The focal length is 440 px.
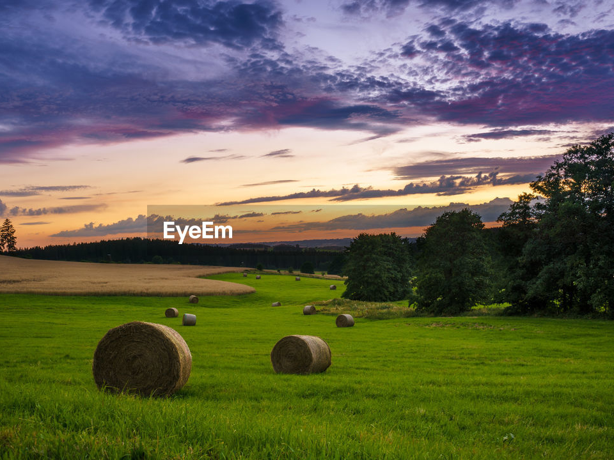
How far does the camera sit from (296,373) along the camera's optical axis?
54.1 feet

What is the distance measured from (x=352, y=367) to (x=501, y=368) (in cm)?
575

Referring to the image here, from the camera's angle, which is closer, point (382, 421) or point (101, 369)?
point (382, 421)

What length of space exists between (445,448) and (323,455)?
2455 mm

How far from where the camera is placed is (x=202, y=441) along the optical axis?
493cm

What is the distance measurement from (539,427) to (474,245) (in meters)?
38.0

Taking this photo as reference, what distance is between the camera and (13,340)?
23.1 meters

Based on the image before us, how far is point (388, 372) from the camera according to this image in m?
16.5

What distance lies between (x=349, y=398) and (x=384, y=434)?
481 centimetres

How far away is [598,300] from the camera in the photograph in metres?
33.6

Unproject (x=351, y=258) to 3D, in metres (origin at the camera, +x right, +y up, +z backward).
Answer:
(6.91, -4.54, -70.97)

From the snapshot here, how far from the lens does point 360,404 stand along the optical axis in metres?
10.5

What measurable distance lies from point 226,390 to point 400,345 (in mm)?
16085

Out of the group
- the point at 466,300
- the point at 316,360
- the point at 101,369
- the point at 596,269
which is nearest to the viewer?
the point at 101,369

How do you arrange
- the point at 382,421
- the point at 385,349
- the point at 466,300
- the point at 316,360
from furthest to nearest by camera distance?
the point at 466,300, the point at 385,349, the point at 316,360, the point at 382,421

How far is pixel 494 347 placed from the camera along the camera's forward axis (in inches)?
971

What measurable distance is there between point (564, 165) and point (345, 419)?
39.1 metres

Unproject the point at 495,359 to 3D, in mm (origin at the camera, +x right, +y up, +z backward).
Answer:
(8524, -5894, -20895)

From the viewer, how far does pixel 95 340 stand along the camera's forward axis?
80.7 ft

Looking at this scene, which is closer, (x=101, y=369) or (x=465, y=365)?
(x=101, y=369)

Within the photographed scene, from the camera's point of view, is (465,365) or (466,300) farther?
(466,300)

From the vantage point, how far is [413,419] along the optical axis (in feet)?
30.2

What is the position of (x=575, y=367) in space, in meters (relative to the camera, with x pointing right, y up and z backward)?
(10.46, -5.41, -18.30)
